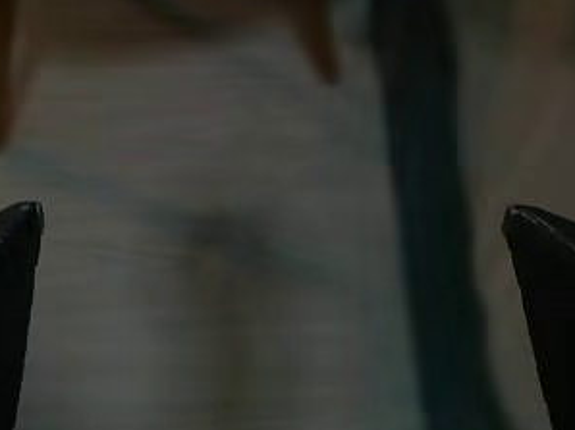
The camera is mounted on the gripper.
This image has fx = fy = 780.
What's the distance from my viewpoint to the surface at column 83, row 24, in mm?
841 millimeters

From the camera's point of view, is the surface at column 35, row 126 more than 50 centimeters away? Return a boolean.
True

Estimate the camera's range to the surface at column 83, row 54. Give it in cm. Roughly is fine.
83 centimeters

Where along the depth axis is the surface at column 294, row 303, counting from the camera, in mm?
795 millimeters

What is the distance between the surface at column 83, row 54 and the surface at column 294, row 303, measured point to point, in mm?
347 millimeters

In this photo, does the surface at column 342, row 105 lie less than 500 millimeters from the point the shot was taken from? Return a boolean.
False

